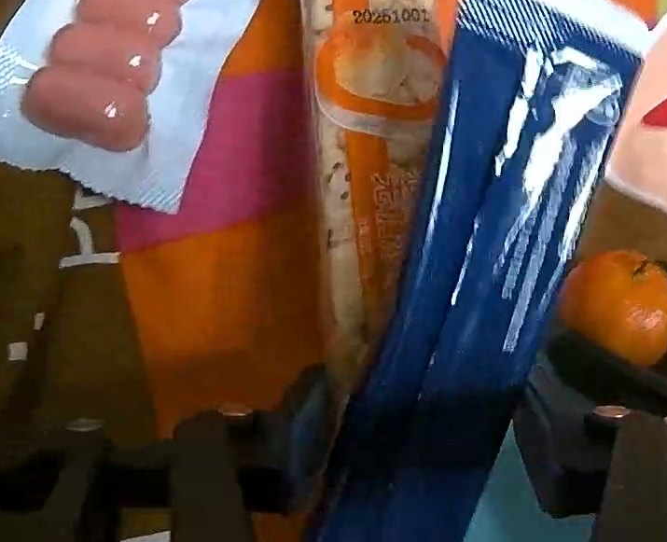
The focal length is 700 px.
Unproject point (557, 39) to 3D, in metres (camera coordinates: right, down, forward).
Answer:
(0.042, -0.044, 0.124)

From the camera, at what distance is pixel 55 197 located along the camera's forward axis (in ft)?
0.557

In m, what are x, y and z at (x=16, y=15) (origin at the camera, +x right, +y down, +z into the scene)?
(-0.088, -0.066, 0.167)

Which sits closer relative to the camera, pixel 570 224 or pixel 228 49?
pixel 570 224

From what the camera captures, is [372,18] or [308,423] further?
[372,18]

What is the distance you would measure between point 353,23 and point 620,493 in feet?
0.407

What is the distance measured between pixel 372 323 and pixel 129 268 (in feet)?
0.244

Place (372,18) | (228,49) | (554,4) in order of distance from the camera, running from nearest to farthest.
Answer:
(554,4), (372,18), (228,49)

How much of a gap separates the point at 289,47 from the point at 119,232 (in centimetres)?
7.2

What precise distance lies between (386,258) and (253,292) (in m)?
0.051

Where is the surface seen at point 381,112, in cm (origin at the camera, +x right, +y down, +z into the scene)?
(1.1, -3.6, 15.6)

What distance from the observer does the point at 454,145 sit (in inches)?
5.06

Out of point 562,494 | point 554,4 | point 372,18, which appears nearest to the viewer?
point 562,494

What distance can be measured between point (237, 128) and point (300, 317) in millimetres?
55

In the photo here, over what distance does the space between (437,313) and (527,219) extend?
25 millimetres

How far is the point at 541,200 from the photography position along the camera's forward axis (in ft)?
0.417

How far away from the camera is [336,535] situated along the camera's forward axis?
13.5cm

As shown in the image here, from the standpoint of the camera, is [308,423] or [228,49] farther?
[228,49]

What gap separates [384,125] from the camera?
0.508 feet

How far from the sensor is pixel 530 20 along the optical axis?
0.125m

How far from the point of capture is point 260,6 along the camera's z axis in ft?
0.649

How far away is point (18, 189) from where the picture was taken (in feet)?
0.537

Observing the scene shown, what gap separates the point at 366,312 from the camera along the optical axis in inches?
5.73
